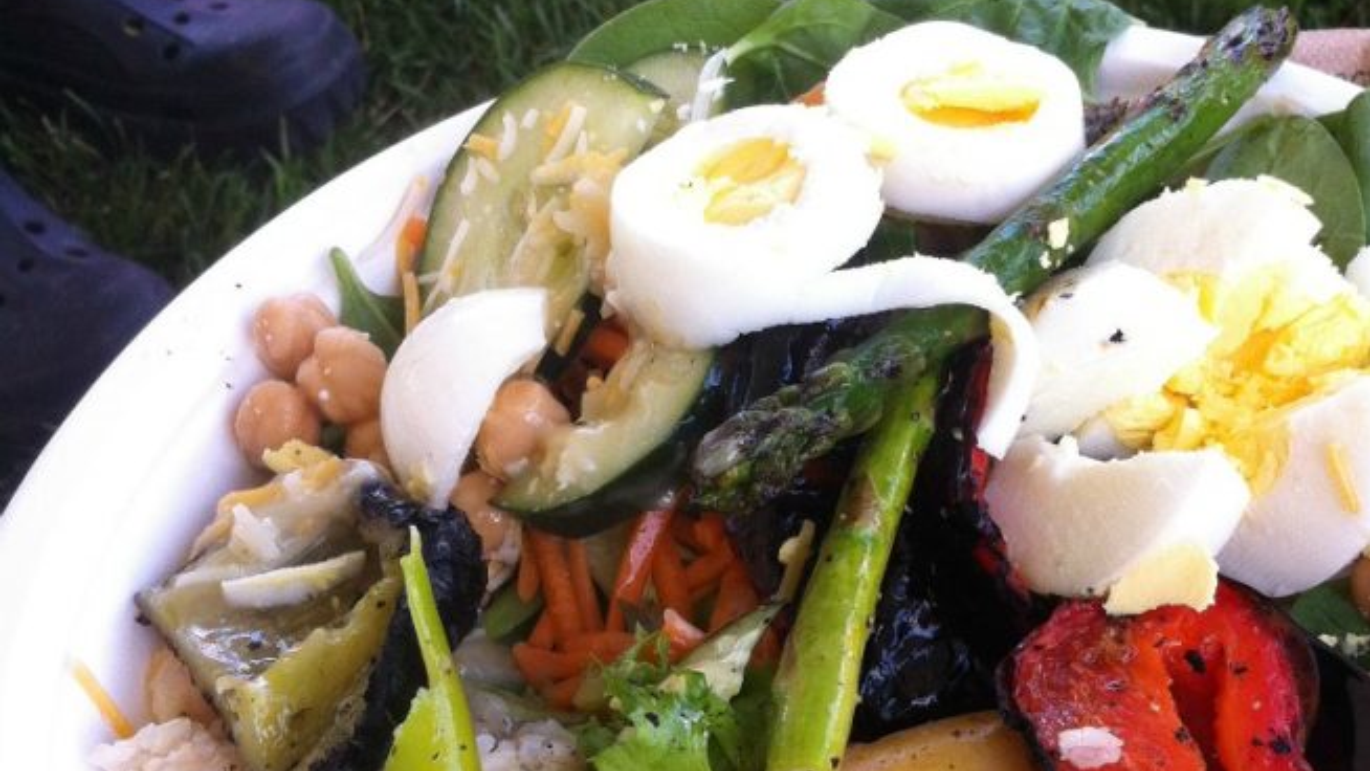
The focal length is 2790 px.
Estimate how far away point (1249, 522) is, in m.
0.407
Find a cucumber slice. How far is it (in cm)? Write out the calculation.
Position in the image: (528, 206)
Edge pixels: (432, 306), (625, 72)
Apparent size = √((625 - 432)² + (306 - 72)²) = 303 px
Real size ≈ 4.8 cm
Depth = focal length × real size / apparent size = 2790 × 4.8 / 303 = 44.2 cm
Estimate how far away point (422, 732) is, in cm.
38.1
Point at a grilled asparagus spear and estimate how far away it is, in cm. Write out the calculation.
Position in the image: (1000, 254)
Edge pixels: (700, 499), (1291, 28)
Apparent size = √((1291 - 700)² + (499 - 28)²) = 756 px
Real size ≈ 11.3 cm
Depth = focal length × real size / apparent size = 2790 × 11.3 / 756 = 41.7 cm
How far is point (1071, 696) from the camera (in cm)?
38.2
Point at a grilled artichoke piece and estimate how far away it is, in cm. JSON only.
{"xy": [315, 627], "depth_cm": 40.8}
